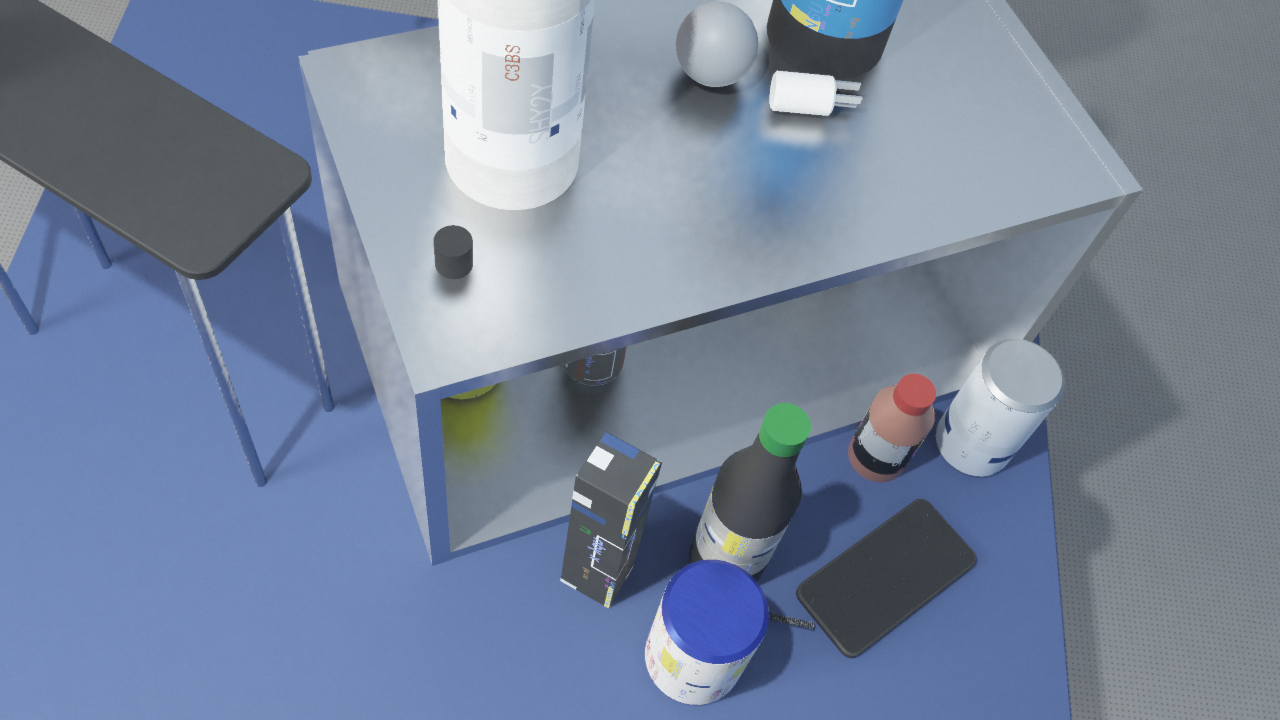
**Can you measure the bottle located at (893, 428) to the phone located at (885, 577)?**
around 120 millimeters

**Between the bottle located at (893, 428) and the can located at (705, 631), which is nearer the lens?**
the can

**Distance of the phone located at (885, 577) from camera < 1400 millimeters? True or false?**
true

